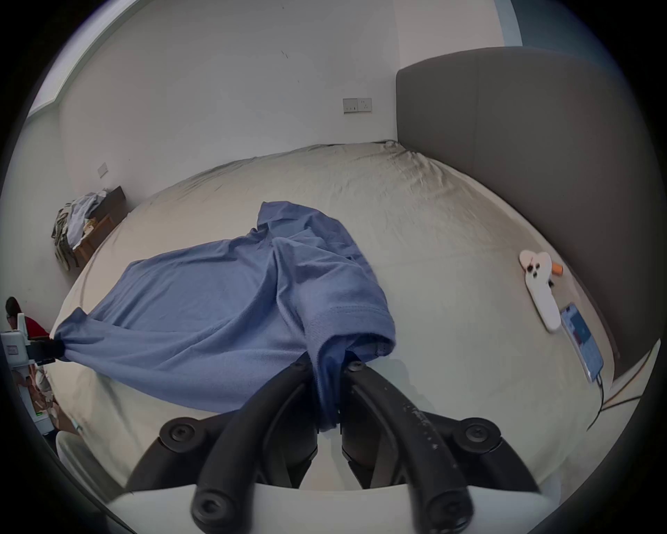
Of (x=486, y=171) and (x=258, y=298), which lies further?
(x=486, y=171)

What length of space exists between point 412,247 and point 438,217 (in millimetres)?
133

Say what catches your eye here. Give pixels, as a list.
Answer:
- phone (582,340)
- grey headboard (523,163)
- sleeve fabric (346,318)

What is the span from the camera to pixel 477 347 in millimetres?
186

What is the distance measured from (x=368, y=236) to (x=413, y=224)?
0.10 m

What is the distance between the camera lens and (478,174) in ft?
1.55

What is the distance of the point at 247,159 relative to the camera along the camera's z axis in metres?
1.06

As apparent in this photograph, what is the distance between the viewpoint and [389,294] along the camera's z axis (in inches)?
10.22

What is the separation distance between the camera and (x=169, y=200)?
0.78 meters

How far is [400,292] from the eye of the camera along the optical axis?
0.850 ft

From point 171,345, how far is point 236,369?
4.59 inches

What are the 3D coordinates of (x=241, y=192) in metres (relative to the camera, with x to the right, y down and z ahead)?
(-0.320, -0.260, 0.605)

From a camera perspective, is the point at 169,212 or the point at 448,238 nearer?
the point at 448,238

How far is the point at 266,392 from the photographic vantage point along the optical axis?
66mm

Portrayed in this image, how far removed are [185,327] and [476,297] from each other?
0.42 m

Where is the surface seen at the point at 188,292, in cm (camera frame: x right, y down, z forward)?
(-24.3, 4.2, 27.0)

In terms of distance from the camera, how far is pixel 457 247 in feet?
1.03

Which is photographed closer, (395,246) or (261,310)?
(261,310)
